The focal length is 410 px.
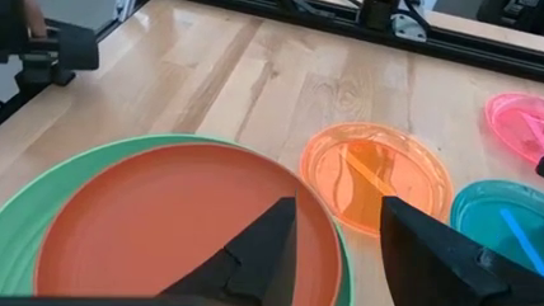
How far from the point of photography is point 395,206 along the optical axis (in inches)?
3.85

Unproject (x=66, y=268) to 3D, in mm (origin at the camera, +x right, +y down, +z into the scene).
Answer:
(-130, 74, 271)

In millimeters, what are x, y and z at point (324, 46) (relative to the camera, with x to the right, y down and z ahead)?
(81, -163, 619)

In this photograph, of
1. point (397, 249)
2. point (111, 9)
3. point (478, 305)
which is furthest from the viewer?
point (111, 9)

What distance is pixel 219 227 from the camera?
1.061 feet

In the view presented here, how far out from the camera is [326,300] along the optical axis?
273mm

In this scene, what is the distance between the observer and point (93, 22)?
62.4cm

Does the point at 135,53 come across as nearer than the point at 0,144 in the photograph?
No

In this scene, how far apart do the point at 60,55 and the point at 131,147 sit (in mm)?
162

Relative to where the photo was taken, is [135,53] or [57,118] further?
[135,53]

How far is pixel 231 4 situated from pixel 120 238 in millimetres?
472

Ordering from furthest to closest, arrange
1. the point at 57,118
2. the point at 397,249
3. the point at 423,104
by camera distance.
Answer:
the point at 423,104 → the point at 57,118 → the point at 397,249

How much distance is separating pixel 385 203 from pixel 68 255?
0.243m

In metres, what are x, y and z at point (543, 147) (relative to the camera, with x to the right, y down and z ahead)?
(0.342, -0.006, 0.496)

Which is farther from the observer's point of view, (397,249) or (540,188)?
(540,188)

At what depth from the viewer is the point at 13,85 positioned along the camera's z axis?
0.492 metres

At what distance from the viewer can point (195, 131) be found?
45.2 cm

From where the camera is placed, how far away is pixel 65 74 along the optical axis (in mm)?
488

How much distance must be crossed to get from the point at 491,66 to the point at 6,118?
652 mm

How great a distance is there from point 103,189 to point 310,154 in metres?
0.211

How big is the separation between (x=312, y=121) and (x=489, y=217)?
21.7 cm

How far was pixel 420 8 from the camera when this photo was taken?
66.3 cm

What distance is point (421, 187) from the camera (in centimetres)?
42.4
